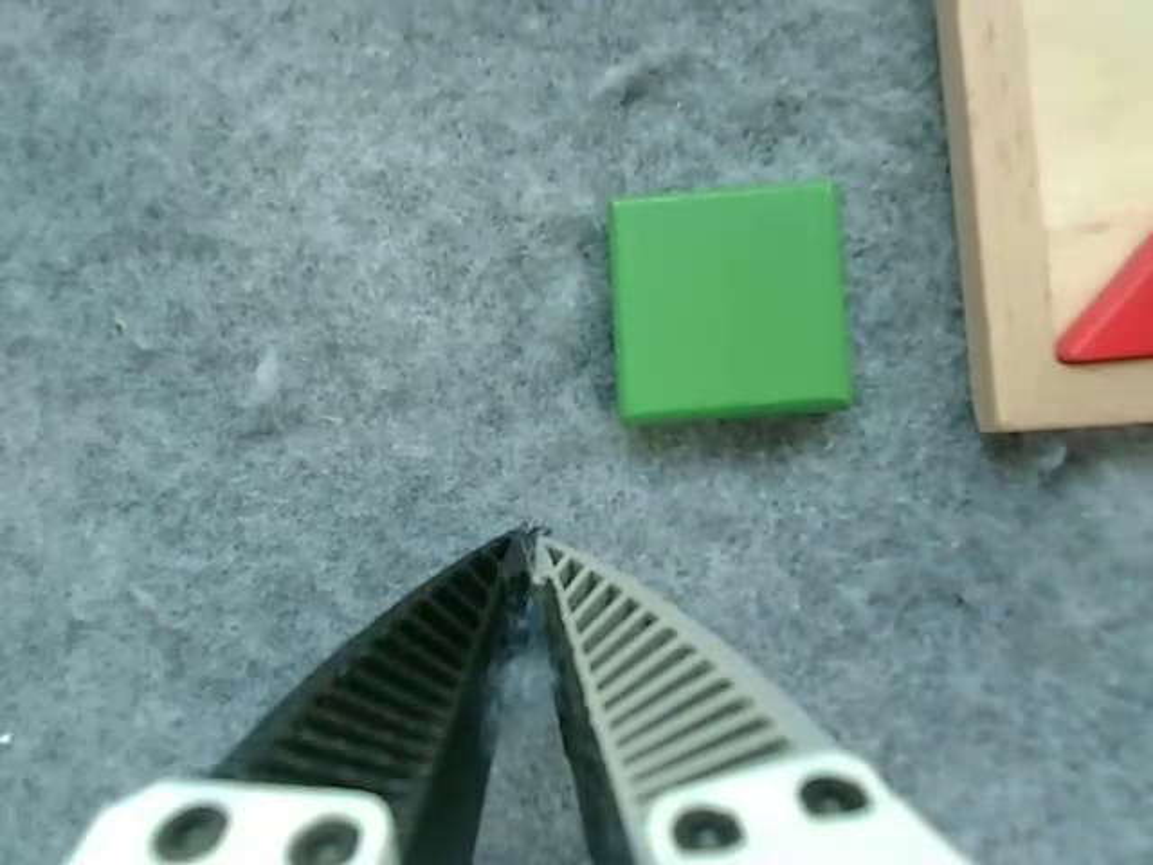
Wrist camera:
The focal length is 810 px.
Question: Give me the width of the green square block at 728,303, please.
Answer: Roughly 3.4cm.

